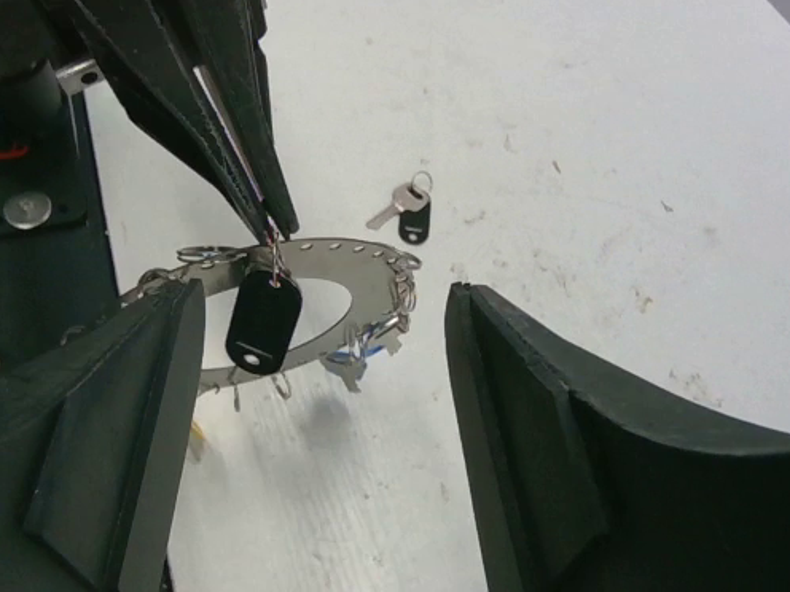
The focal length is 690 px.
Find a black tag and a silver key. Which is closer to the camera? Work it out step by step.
Black tag: pixel (265, 317), depth ~ 23.1 cm
Silver key: pixel (410, 201), depth ~ 51.2 cm
Compare the depths: 23.1 < 51.2
Closer: black tag
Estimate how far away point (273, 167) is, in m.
0.213
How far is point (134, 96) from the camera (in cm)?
22.9
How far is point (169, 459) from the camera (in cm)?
12.0
